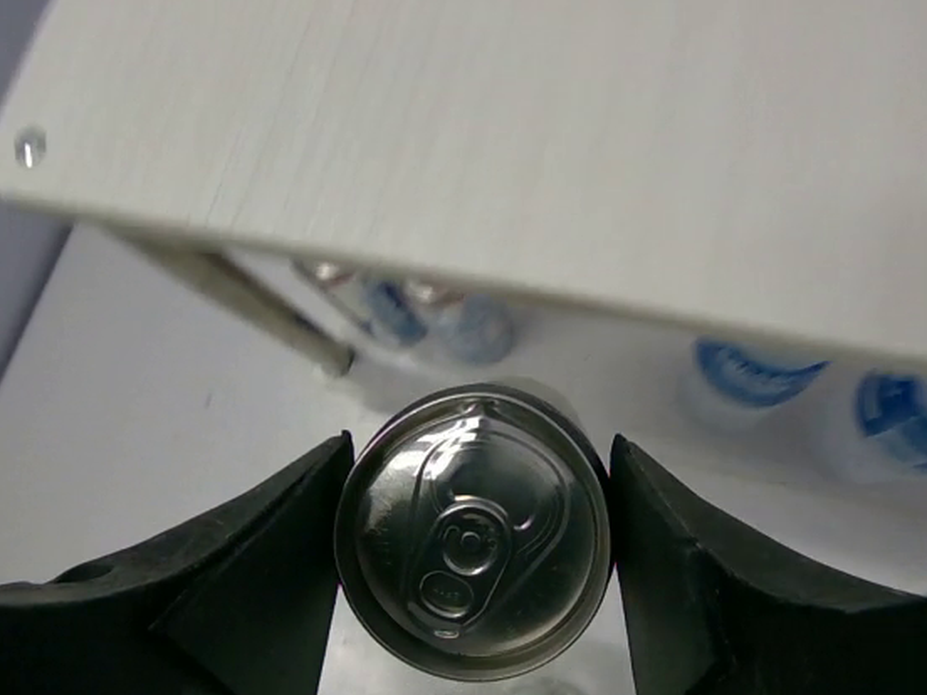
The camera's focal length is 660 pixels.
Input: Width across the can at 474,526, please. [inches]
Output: 2.0 inches
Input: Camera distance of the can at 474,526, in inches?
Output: 4.8 inches
